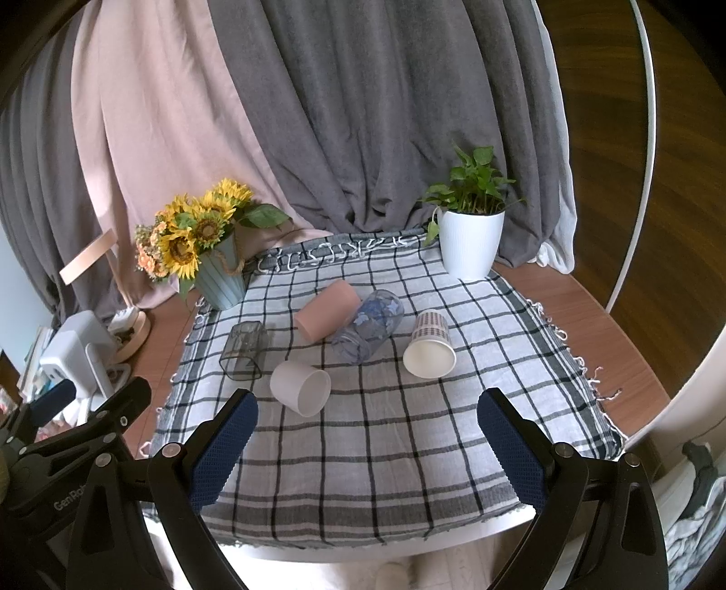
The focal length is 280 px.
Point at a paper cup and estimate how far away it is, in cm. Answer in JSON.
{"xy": [429, 357], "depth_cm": 37.5}
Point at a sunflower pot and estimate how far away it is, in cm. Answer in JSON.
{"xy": [218, 279], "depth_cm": 53.3}
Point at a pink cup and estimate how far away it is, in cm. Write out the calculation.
Pixel: (331, 310)
Endpoints: (301, 334), (354, 290)
Apparent size = √((354 − 301)² + (334 − 290)²) = 69 px
Actual size ≈ 11.7 cm
Distance from the camera = focal length × actual size ÷ apparent size = 280 × 11.7 ÷ 69 = 47.5 cm
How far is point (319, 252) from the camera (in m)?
0.676
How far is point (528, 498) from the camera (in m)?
0.062
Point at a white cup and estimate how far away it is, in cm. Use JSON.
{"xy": [298, 385], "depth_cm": 33.3}
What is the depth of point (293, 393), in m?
0.333
